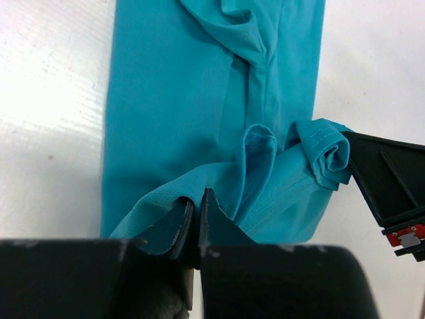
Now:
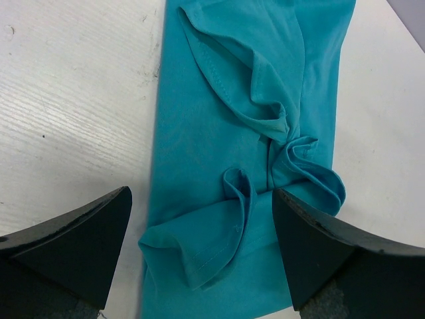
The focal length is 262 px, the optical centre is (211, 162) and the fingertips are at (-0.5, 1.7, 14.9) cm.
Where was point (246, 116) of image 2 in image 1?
[213, 24]
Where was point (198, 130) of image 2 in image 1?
[161, 50]
